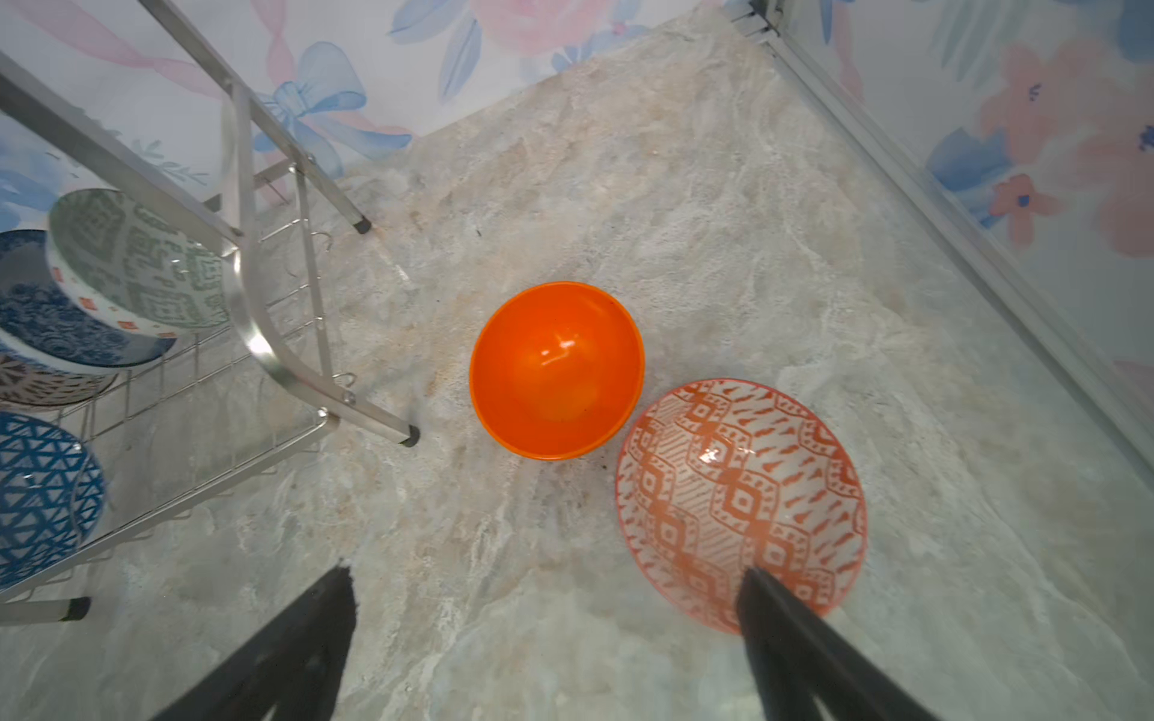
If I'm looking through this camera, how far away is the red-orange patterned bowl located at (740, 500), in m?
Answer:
0.251 m.
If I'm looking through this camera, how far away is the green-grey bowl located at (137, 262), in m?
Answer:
0.340 m.
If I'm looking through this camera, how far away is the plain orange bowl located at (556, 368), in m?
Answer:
0.294 m.
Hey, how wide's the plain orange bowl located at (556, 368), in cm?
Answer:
Close to 11.6 cm.
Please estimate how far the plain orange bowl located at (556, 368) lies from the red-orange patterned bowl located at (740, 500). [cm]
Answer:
Around 14.4 cm, point to point.
